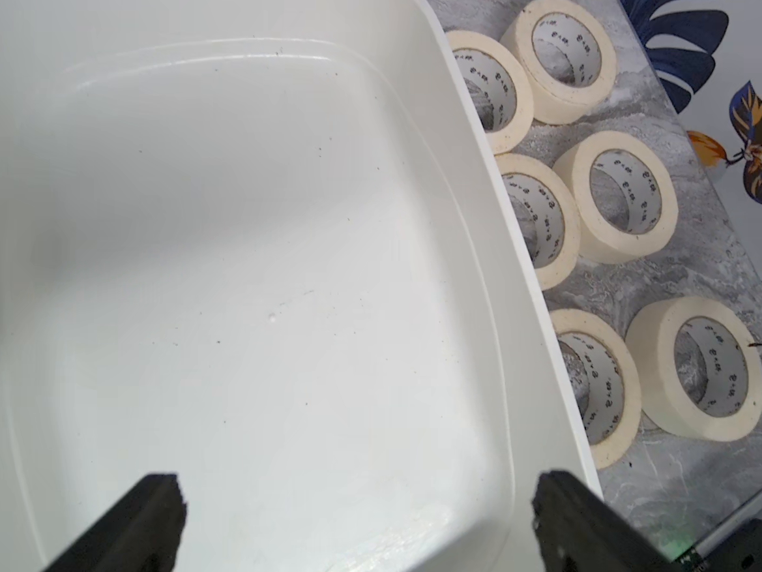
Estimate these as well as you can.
### would 10 cm of forward travel leave the gripper short of the cream art tape roll at pixel x=727, y=413
(Y/N)
Y

### What lateral offset do the fingertips have to make up to be aligned with the cream art tape roll at pixel x=727, y=413?
32.4 cm to the right

